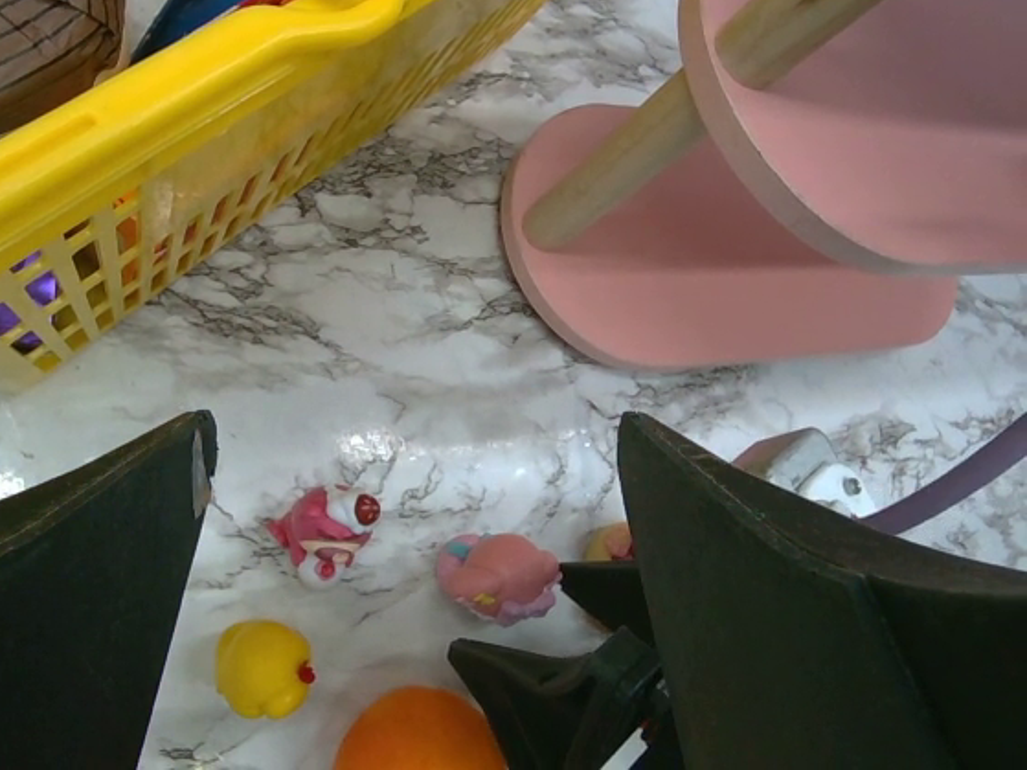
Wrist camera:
nearer item, the pink-and-white figurine @ (326, 526) vs the yellow basket @ (114, 192):
the yellow basket
the pink shelf board @ (886, 149) camera distance:
11.7 inches
true width of the pink-and-white figurine @ (326, 526):
1.4 inches
direct distance the yellow basket @ (114, 192)–the pink shelf board @ (886, 149):
11.8 inches
